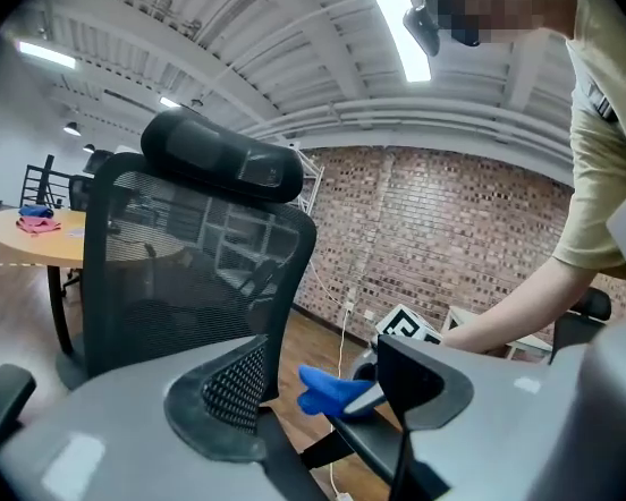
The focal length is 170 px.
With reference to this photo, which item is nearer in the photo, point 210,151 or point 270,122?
point 210,151

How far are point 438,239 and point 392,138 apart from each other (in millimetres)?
1345

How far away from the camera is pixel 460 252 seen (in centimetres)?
127.9

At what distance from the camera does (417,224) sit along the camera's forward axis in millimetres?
1539

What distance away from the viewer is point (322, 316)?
198.3 centimetres

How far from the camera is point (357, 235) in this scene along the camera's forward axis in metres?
1.884

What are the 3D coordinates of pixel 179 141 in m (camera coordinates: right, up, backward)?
(-0.263, 0.215, -0.256)

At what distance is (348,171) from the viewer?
2051mm

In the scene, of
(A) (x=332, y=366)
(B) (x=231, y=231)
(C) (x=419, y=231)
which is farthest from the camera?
(C) (x=419, y=231)

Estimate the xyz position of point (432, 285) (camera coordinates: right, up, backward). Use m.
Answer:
(1.136, -0.328, -1.391)

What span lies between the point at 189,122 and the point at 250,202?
21.7 centimetres

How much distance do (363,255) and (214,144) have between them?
5.645 feet

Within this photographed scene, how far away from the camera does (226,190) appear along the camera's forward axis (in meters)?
0.338

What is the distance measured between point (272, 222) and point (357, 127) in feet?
7.964

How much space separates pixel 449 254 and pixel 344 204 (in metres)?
1.291

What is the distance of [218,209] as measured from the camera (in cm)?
32.5

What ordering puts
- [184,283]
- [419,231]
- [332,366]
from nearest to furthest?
[184,283], [332,366], [419,231]

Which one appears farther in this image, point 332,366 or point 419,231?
point 419,231

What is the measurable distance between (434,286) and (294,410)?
1.531 metres

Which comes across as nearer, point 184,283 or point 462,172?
point 184,283

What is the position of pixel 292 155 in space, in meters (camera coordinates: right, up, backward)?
(-0.050, 0.221, -0.369)

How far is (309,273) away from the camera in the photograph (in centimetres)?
217.3

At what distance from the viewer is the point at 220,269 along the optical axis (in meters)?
0.319
